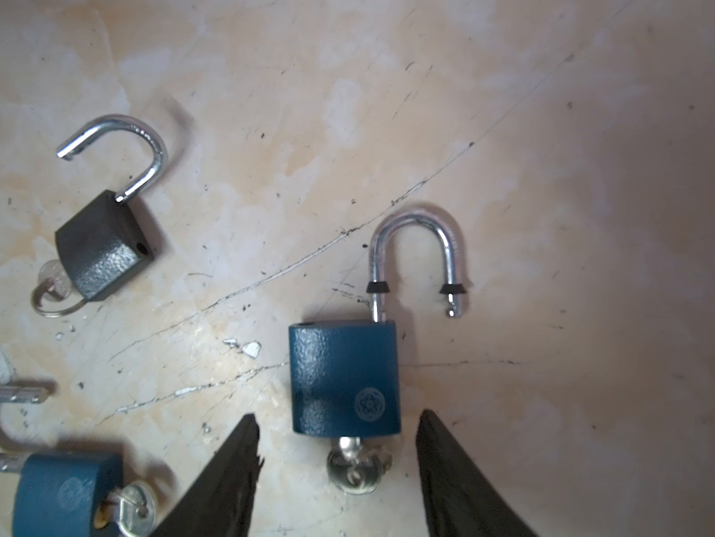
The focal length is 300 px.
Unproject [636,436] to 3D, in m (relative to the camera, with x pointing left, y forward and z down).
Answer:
(-0.092, 0.108, 0.052)

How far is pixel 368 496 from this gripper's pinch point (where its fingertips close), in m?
0.037

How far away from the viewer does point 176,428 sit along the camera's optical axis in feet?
0.387

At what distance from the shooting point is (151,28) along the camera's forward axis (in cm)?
12.0

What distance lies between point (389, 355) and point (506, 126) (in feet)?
0.282

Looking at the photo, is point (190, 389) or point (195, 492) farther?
point (190, 389)

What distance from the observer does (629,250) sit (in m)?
0.108

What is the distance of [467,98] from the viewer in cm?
11.2

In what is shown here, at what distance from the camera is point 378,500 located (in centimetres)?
11.3

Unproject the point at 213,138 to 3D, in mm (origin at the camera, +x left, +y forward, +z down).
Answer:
(59, 118, -50)

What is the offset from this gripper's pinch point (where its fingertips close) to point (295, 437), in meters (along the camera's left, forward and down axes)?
(0.016, 0.020, 0.012)

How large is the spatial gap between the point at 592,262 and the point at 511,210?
0.031 m

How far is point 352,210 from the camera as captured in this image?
11.4 cm

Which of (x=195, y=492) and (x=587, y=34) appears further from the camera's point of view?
(x=587, y=34)

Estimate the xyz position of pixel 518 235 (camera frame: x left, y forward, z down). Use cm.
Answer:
(-5.6, 11.1, -1.1)

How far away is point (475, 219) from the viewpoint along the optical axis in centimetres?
11.1

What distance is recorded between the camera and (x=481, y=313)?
111mm

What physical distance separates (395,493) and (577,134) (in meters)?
0.135

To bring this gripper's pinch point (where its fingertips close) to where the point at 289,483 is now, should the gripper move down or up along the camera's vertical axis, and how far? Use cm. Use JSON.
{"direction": "down", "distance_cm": 2.8}

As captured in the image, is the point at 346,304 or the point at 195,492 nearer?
the point at 195,492

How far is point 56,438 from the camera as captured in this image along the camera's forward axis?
4.77 inches

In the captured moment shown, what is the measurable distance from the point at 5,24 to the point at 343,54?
6.26 inches

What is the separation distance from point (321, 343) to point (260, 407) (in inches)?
1.61

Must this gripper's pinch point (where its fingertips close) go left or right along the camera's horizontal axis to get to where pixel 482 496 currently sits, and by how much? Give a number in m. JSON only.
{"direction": "right", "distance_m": 0.034}

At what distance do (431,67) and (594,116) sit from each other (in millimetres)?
58
